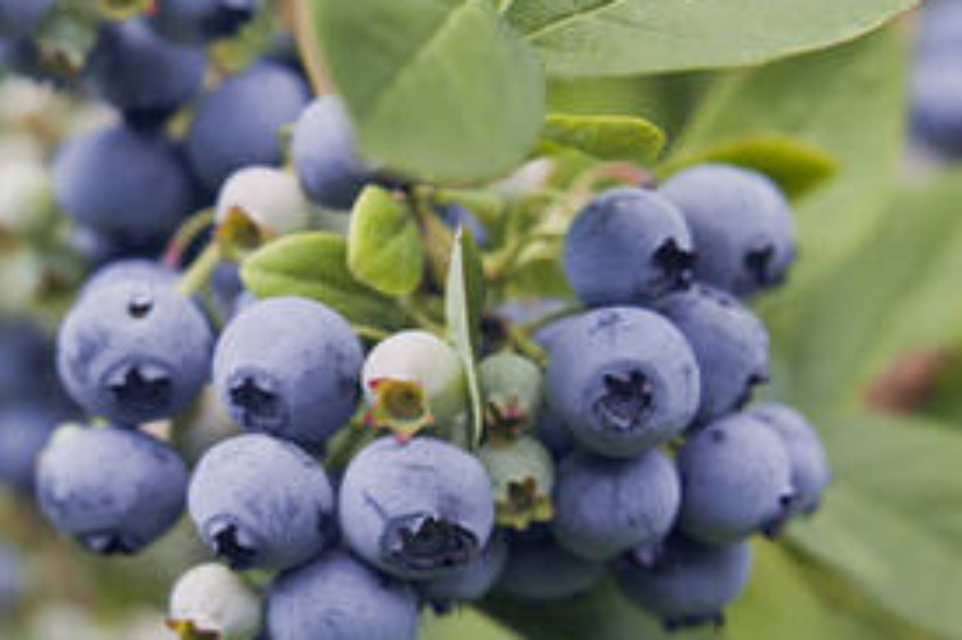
Q1. Could you estimate how far the blueberry cluster at <669, 400> is from the camera?
[a] 61.8 cm [b] 40.2 cm [c] 17.0 cm [d] 26.1 cm
A1. d

Q2. Compute the depth difference, point <890, 292> minus point <365, 624>.
[a] 5.6 cm [b] 25.8 cm [c] 2.6 cm [d] 12.0 cm
A2. d

Q3. In three-dimensional space, how far apart are the blueberry cluster at <669, 400> and point <365, 624>?
[a] 2.2 cm [b] 3.6 cm
A3. b

Q4. Depth reading at point <103, 211>?
[a] 52.0 cm [b] 17.4 cm [c] 30.0 cm
A4. c

